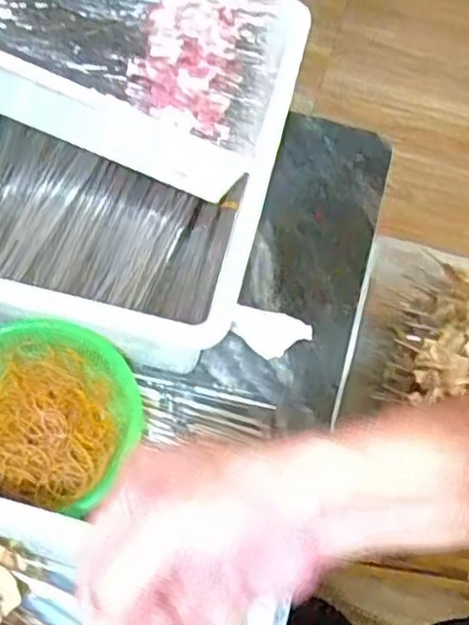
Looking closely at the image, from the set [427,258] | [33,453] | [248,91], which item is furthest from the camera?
[427,258]

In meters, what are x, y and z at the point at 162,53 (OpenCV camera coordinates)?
(-0.067, -0.239, 0.668)

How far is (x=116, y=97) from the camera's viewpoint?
67.2 cm

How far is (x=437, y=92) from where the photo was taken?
75.32 inches

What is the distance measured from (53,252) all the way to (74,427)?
20.8 centimetres

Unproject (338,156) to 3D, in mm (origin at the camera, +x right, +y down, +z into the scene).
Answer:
(123, -184, 853)

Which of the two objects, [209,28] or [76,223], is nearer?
[209,28]

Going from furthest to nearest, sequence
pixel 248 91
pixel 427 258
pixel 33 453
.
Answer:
pixel 427 258, pixel 248 91, pixel 33 453

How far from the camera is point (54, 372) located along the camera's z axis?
658 millimetres

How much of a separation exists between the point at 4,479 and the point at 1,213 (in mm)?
278

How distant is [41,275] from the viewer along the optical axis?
75.4 cm

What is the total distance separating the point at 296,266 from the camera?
78.6 centimetres

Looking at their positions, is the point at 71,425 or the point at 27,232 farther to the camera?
the point at 27,232

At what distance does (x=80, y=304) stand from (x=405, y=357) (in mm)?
413

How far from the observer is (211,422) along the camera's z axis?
2.213 feet

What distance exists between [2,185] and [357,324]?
39.5 cm

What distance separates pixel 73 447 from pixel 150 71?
0.353 meters

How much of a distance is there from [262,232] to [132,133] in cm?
19.6

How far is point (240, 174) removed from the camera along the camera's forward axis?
27.46 inches

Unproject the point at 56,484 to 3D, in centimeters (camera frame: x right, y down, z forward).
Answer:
(-16.0, 15.5, 61.6)

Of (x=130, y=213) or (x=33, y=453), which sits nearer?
(x=33, y=453)

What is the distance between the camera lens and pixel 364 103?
1.794 meters

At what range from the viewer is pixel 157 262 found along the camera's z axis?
76.9 centimetres
